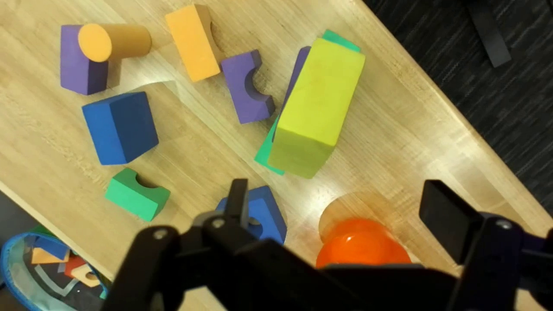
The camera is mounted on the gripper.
nearer to lens (the surface at (496, 150) / the surface at (433, 125)): the surface at (433, 125)
distance between the surface at (188, 172) and the surface at (433, 125): 32.8 centimeters
the surface at (361, 193) distance to camera: 42.0 centimeters
depth at the surface at (55, 67): 43.2 centimeters
